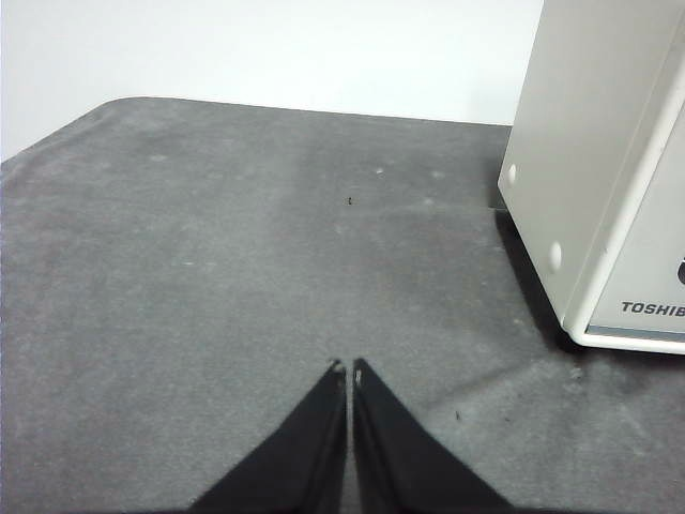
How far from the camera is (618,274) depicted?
0.247 metres

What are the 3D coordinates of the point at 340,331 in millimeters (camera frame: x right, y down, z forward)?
(-6, 47, 307)

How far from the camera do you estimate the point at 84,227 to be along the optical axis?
390 millimetres

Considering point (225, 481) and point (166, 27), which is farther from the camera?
point (166, 27)

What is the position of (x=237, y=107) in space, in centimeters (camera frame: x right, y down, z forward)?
(-15.9, -21.1, 68.4)

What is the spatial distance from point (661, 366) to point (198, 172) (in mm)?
422

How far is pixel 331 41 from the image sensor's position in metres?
0.637

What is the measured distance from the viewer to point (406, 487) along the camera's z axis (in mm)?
69

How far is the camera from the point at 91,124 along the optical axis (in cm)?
59.0

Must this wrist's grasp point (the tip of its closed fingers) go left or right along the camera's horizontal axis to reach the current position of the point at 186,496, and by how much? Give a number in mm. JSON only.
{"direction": "left", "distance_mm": 72}

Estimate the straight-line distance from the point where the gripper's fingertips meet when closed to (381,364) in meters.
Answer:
0.166

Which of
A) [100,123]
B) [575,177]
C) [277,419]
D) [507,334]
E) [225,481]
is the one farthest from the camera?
[100,123]

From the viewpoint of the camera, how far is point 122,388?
0.259 metres

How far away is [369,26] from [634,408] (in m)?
0.537

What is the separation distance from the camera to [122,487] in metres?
0.214

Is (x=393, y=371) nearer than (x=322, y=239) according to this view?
Yes

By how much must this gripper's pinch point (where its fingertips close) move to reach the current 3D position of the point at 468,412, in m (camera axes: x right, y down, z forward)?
(0.062, 0.053, 0.137)

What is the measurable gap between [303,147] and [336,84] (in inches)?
5.91

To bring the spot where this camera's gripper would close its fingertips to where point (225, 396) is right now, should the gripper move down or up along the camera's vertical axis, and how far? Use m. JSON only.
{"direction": "down", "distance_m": 0.044}

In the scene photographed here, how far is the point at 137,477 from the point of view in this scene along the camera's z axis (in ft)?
0.717

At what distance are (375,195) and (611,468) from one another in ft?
1.008

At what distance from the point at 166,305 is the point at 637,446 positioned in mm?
283

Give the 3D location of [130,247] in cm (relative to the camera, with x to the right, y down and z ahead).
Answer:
(-16.7, -0.7, 37.0)

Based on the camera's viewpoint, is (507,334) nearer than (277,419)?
No

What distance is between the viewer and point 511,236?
16.70 inches

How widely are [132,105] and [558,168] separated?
574 millimetres

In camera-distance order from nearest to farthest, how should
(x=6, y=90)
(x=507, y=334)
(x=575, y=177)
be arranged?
(x=575, y=177)
(x=507, y=334)
(x=6, y=90)
